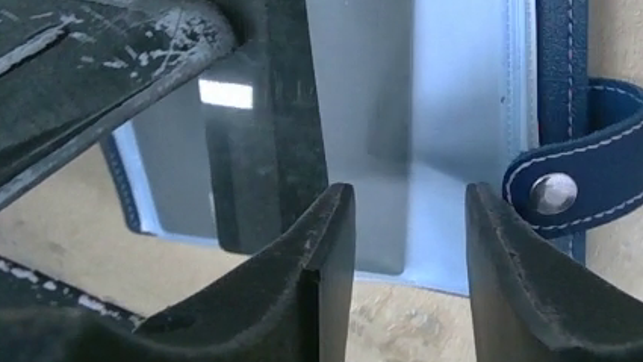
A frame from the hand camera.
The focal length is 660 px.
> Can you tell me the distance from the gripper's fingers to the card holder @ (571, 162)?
0.037 m
